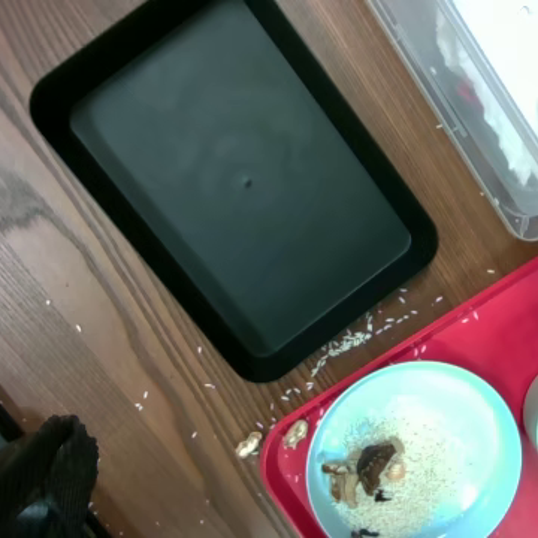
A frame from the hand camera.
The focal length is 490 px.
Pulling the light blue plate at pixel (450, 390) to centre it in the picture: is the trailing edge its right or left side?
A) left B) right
B
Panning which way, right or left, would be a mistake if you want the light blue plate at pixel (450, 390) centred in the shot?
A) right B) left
B
